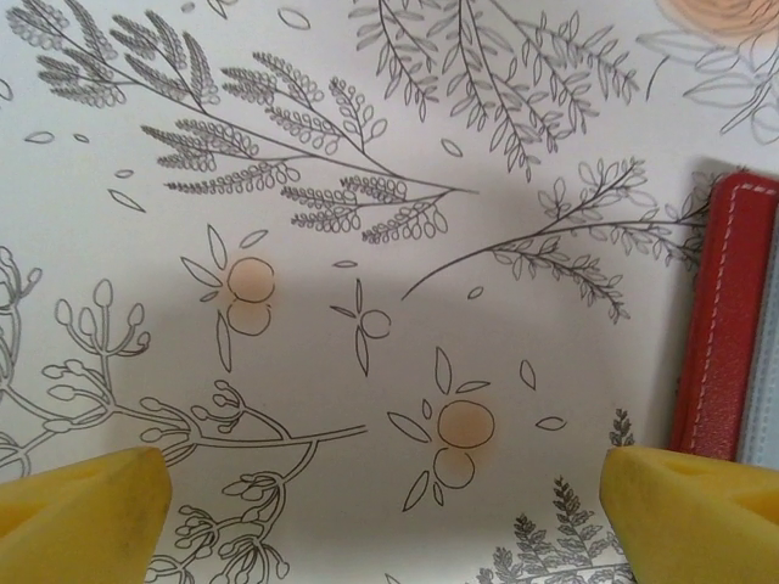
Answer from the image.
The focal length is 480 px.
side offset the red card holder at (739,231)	Right 8 cm.
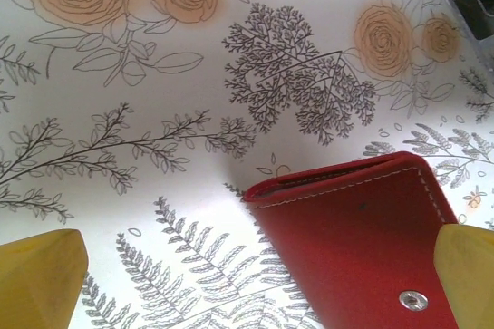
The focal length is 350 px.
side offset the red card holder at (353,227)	Right 3 cm.
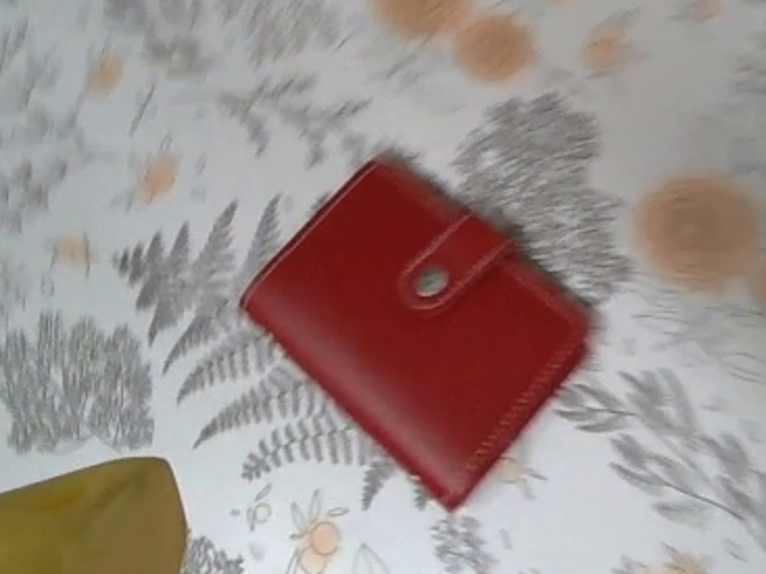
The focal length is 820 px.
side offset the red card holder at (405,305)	Left 3 cm.
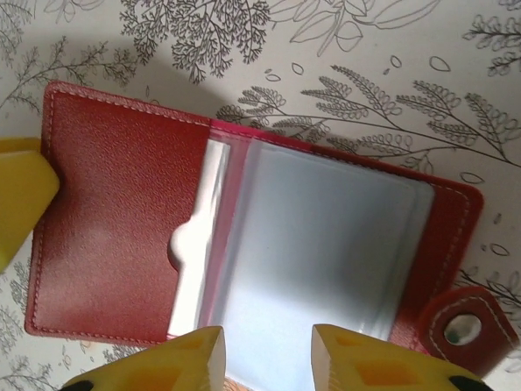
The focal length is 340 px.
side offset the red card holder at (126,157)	Left 5 cm.
